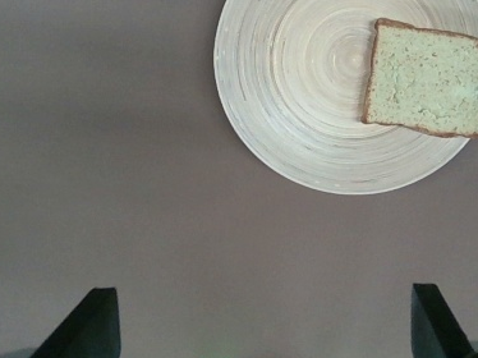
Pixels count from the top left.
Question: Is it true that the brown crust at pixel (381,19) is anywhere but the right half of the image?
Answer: no

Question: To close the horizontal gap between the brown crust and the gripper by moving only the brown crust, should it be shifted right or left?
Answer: left

